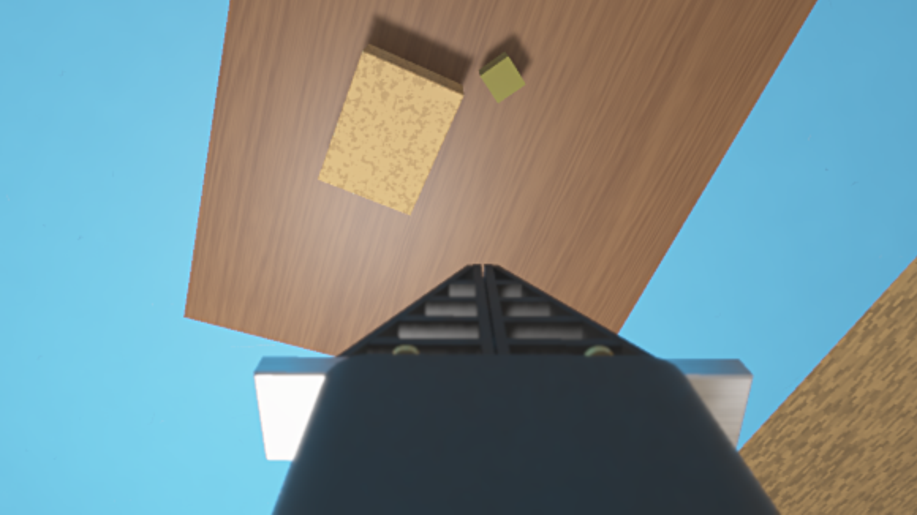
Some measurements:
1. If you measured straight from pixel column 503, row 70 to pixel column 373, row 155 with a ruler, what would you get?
111 millimeters
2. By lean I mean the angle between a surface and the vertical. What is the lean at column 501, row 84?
90 degrees
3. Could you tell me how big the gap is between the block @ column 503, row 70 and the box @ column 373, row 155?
16 millimeters
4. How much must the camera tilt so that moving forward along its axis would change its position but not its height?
61 degrees
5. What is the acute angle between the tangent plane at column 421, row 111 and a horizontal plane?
0 degrees
